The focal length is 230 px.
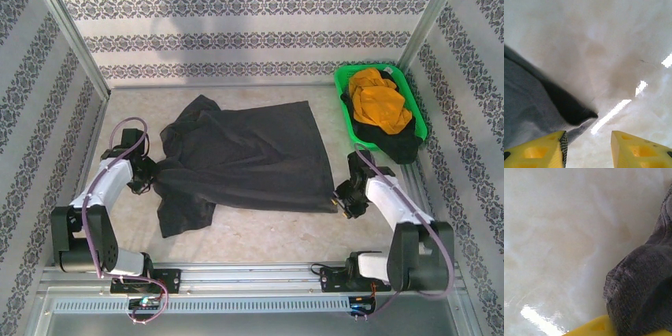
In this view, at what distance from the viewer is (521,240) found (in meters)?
0.151

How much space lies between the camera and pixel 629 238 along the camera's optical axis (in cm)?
15.4

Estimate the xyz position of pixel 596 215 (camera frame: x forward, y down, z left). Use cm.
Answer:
(14.9, -2.4, -0.6)

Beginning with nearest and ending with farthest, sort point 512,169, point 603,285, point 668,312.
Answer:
1. point 668,312
2. point 512,169
3. point 603,285

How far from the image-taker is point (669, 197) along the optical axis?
13.9cm

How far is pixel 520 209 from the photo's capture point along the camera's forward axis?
0.146 m

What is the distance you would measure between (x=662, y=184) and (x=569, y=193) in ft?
0.199

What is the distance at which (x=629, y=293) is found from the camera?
80 millimetres

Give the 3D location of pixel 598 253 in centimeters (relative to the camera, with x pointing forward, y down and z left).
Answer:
(15.5, 0.1, -0.7)

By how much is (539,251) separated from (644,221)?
0.234 feet

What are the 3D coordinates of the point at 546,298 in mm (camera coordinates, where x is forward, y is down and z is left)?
(162, 31, 28)

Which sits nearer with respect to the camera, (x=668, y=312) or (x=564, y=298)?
(x=668, y=312)

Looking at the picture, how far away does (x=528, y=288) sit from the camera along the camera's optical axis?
159 mm

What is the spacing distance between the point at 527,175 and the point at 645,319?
10.9 centimetres

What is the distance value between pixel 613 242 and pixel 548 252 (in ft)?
0.140

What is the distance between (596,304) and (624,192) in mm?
80

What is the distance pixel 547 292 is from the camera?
160 mm

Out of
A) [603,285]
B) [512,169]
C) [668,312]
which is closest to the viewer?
[668,312]

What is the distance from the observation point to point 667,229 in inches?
4.80

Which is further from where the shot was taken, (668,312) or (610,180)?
(610,180)

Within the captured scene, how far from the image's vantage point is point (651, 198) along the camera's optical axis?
148 millimetres
